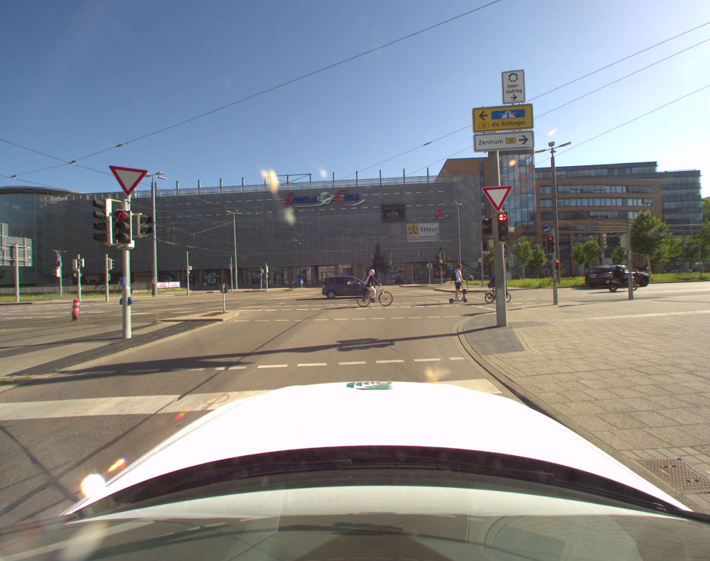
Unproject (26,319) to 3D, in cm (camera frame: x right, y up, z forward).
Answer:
(-1380, -163, 1238)

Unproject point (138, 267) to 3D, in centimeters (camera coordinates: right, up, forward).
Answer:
(-5028, 292, 6742)

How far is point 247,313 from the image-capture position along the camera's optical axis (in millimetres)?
12061

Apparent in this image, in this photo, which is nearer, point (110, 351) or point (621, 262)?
point (110, 351)

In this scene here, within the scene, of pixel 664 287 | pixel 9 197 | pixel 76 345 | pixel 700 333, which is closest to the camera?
pixel 700 333

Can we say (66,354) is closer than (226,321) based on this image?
Yes

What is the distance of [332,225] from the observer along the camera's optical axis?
6328 centimetres

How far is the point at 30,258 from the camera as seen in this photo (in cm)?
2375

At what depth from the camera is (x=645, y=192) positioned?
6586cm

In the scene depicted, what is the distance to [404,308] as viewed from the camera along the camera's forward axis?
41.4ft

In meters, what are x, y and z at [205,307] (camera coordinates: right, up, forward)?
(-7.85, -1.42, 15.13)

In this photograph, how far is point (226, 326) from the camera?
8731mm

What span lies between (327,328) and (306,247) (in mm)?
57166

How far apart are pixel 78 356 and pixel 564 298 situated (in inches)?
763

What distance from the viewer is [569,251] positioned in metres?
64.6

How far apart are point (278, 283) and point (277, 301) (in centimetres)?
4906

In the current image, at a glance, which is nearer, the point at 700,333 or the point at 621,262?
the point at 700,333

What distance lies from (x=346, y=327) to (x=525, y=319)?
5.58 meters

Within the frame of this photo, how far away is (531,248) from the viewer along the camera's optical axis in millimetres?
41486

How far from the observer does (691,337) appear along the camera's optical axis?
529cm

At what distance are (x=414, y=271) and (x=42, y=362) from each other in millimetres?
51647

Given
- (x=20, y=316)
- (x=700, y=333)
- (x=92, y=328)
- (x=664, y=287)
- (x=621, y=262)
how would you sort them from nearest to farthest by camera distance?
(x=700, y=333), (x=92, y=328), (x=20, y=316), (x=664, y=287), (x=621, y=262)

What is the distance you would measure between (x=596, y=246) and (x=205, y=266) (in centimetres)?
7582
